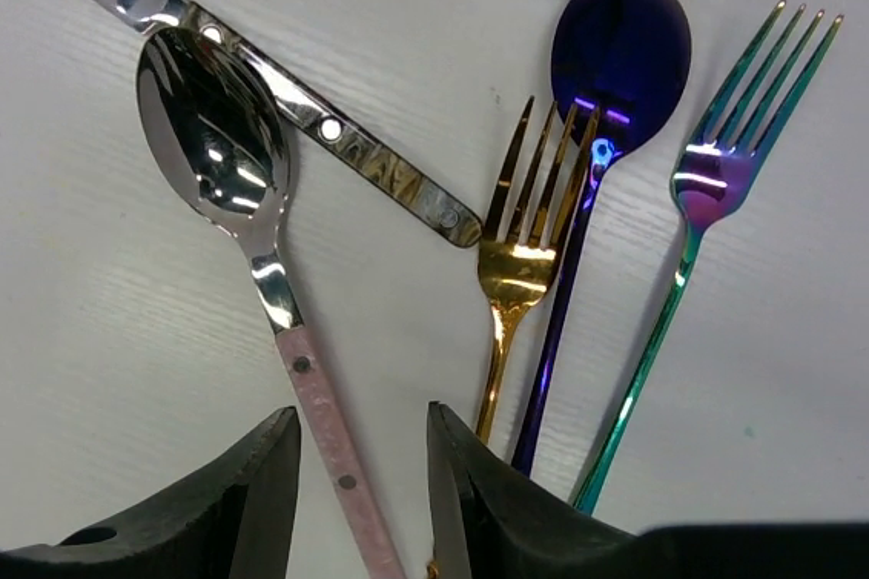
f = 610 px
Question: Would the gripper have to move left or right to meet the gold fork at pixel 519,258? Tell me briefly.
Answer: Right, judging by the image.

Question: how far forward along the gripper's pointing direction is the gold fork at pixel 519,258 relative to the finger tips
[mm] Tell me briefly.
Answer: 64 millimeters from the fingertips.

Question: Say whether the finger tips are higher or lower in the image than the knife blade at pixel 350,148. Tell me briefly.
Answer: The finger tips are lower in the image.

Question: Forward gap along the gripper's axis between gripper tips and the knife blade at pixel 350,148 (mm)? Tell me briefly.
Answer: 90 millimeters ahead.

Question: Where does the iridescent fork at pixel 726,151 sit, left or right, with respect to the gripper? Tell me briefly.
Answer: The iridescent fork at pixel 726,151? right.

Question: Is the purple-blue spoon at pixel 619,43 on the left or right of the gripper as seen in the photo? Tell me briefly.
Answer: From what I can see, right.

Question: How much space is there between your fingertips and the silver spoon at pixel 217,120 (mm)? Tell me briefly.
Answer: About 97 millimeters from the silver spoon at pixel 217,120.

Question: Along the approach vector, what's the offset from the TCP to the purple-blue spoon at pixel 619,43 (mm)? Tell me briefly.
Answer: Roughly 95 millimeters ahead of the tips.

